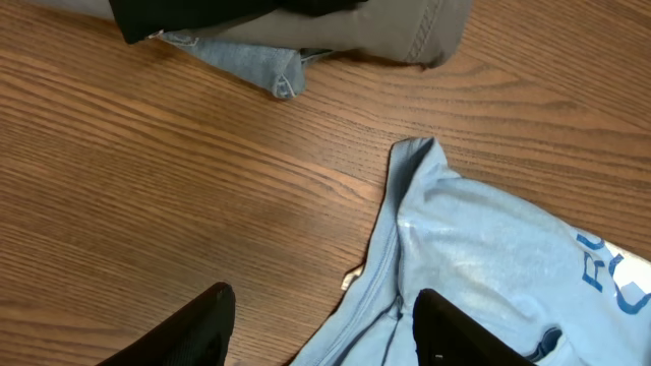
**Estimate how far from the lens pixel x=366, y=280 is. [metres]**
I'd say 0.257 metres.

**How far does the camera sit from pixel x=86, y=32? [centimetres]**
Close to 22.9 centimetres.

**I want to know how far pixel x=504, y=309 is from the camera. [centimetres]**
25.2 centimetres from the camera.

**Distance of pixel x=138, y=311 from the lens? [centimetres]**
24.3 centimetres or so.

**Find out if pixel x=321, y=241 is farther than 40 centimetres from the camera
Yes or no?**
No.

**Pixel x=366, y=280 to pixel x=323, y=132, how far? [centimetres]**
The distance is about 11.9 centimetres.

